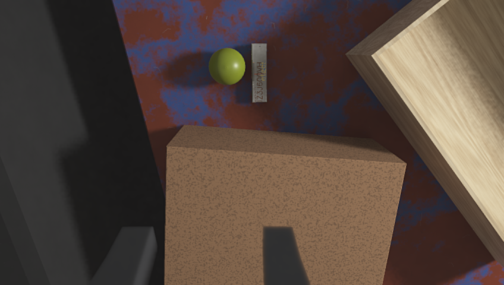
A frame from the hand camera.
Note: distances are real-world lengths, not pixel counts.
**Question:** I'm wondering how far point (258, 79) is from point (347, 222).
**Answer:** 18.0 centimeters

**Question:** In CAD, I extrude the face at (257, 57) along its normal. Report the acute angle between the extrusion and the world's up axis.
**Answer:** 0 degrees

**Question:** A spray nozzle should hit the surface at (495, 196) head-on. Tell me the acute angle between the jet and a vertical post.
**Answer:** 0 degrees

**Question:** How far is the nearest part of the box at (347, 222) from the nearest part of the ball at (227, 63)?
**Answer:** 5.3 centimeters

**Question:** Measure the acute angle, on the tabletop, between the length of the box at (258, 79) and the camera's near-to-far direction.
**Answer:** 2 degrees

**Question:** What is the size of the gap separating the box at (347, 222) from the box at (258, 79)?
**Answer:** 3.5 centimeters

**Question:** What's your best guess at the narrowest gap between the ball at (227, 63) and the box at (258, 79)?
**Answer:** 0.8 centimeters

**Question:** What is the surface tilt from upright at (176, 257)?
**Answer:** 90 degrees

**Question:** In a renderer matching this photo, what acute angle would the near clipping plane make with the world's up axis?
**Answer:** 75 degrees

